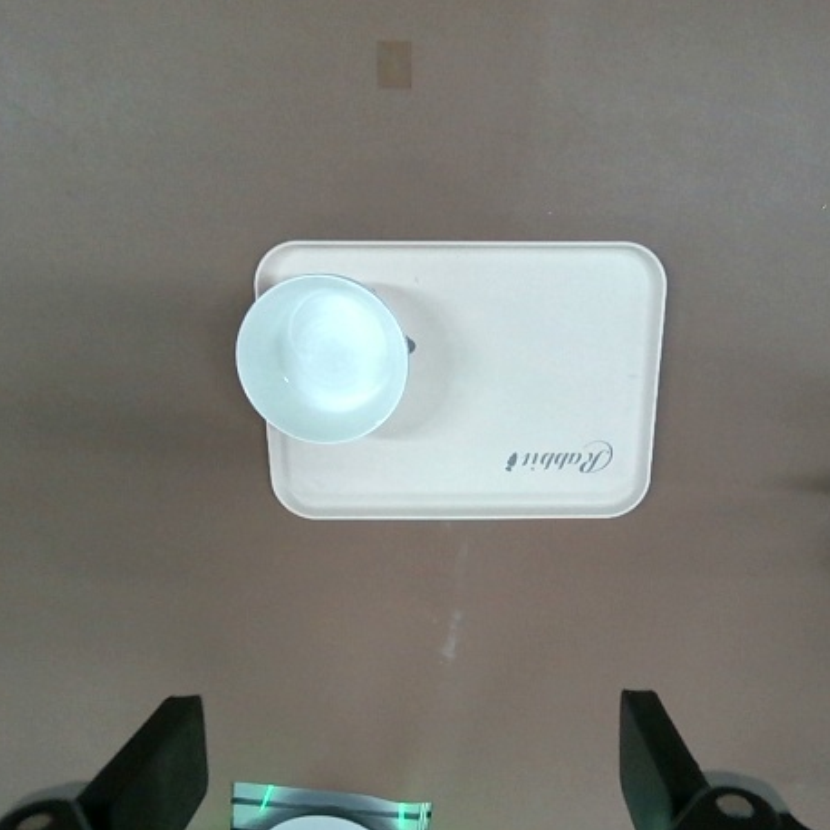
the tray at (524, 415) less than 0.21 m from the end effector fingertips
1) No
2) Yes
Answer: 1
